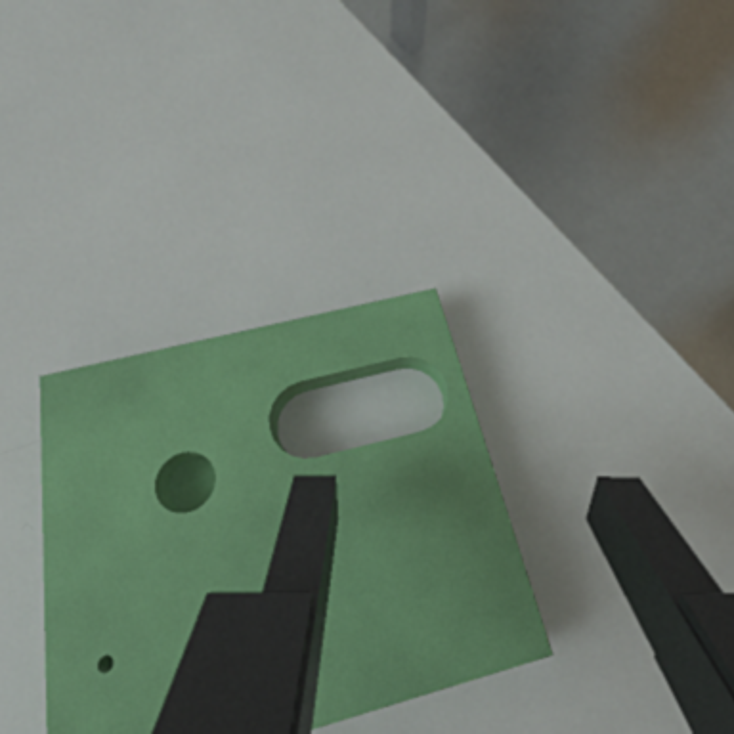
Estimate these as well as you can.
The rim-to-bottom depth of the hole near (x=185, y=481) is 1.2 cm.
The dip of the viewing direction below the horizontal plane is 72 deg.
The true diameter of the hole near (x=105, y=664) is 0.5 cm.
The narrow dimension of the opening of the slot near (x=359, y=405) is 3.0 cm.
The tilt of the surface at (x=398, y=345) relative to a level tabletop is 0 deg.
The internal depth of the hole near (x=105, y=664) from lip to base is 0.7 cm.
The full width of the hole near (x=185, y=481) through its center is 2.2 cm.
